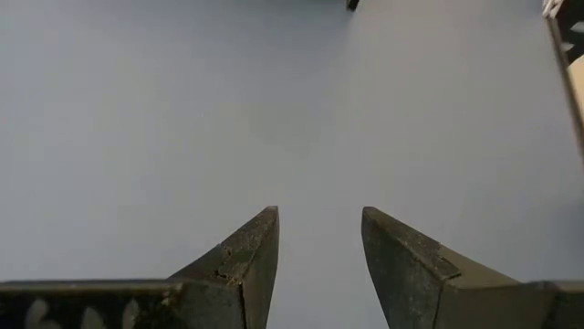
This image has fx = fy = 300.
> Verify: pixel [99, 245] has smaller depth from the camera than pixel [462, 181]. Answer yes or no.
Yes.
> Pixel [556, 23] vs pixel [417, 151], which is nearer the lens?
Pixel [417, 151].
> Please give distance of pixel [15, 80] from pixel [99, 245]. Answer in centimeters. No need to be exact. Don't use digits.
Eighteen centimetres.
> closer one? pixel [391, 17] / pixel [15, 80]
Pixel [15, 80].
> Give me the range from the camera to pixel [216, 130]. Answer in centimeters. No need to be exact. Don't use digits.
Twenty-nine centimetres.
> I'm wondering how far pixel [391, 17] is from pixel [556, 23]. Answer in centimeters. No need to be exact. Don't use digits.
Twenty-seven centimetres.
